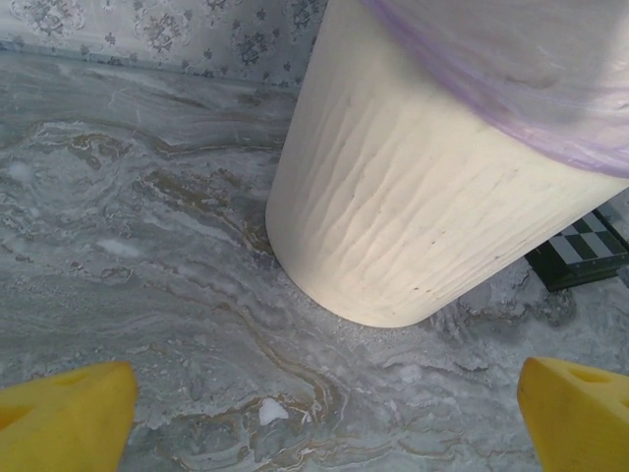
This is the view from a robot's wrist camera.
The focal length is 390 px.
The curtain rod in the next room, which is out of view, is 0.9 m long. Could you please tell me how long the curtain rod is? It is 0.9 m long.
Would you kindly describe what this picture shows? A cream-coloured, textured bin with a translucent purple liner stands on a grey marbled surface, with a floral-patterned surface behind it, a chequered item to the right and two yellow gripper fingers at the lower edges.
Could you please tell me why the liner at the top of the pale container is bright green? The liner isn't bright green; it is a translucent purple.
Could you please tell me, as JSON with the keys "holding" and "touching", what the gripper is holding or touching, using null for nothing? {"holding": null, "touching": null}
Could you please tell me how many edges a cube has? A cube has twelve edges.
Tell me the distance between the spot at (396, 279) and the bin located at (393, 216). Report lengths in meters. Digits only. 0.064
